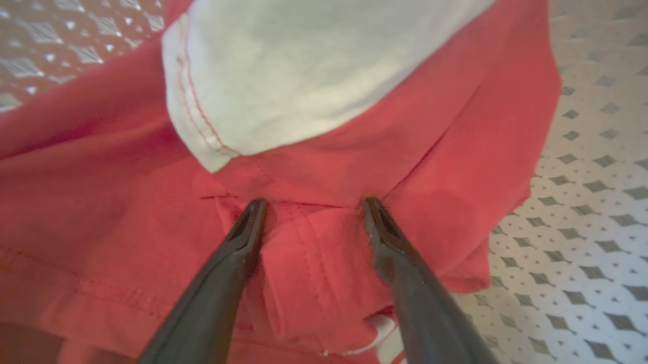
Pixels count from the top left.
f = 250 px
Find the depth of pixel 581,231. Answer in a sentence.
I'd estimate 10.6 cm.
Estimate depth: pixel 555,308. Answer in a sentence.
The camera is 10.3 cm from pixel 555,308.
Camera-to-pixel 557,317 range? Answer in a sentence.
Its depth is about 10.0 cm.
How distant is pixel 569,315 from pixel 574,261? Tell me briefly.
About 2.3 cm apart.
